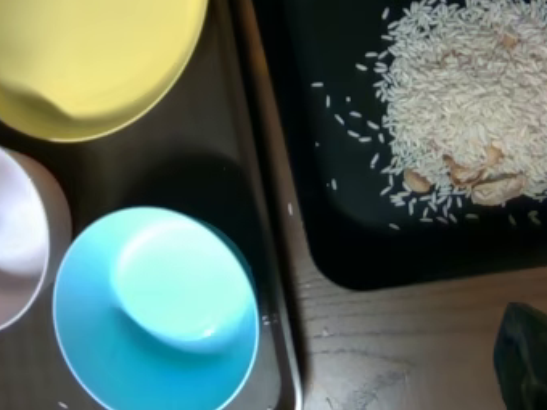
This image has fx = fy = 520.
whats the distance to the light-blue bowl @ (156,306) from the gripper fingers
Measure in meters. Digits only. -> 0.245
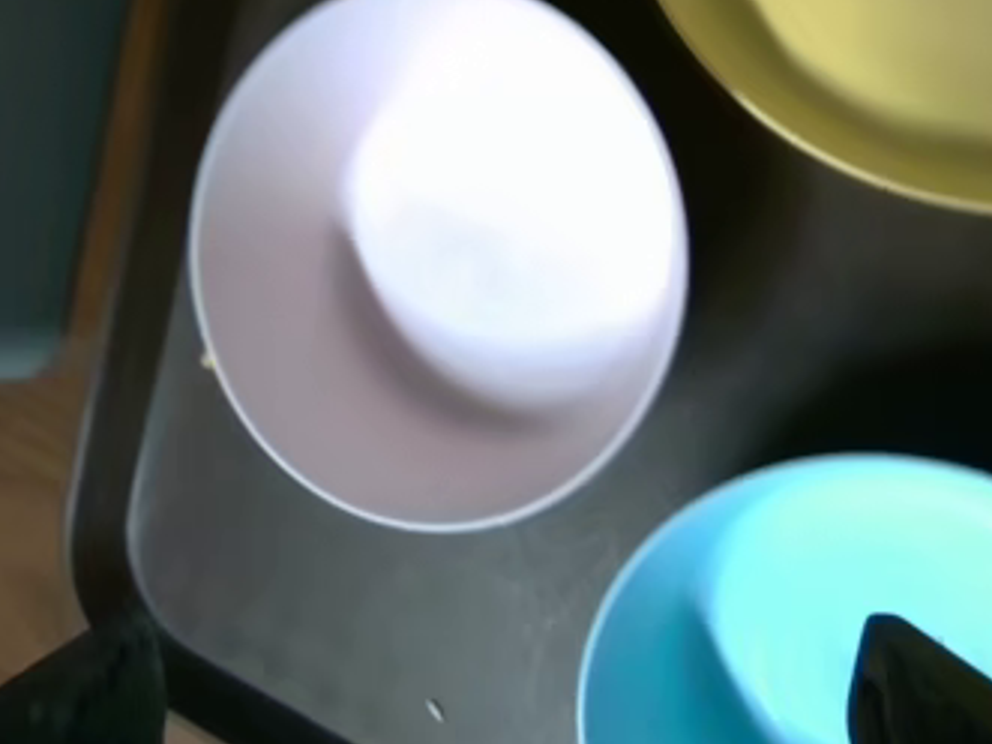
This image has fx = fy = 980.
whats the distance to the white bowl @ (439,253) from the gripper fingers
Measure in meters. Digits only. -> 0.176
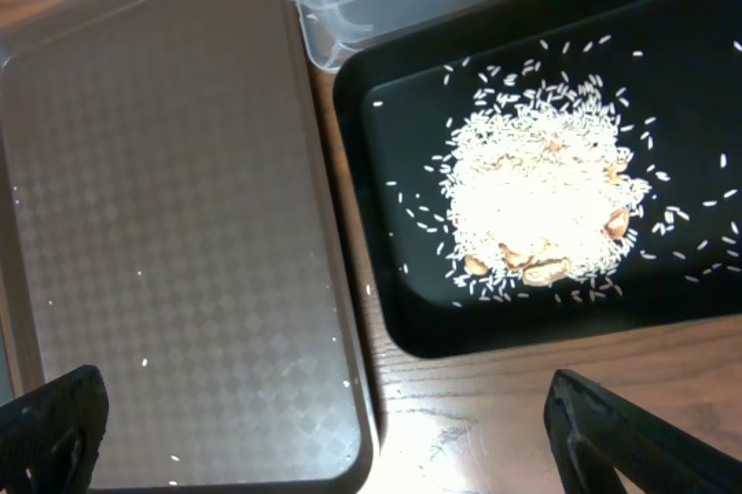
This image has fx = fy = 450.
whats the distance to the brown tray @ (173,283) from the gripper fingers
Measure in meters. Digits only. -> 0.276
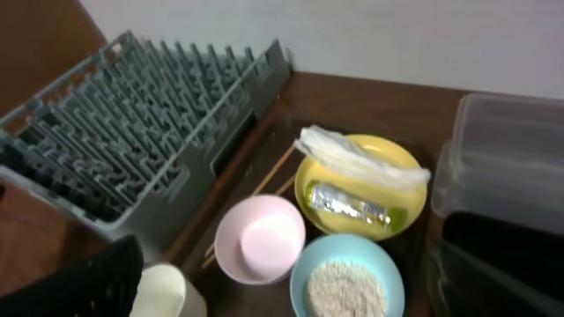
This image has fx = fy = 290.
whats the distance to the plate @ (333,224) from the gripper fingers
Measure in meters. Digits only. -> 0.325
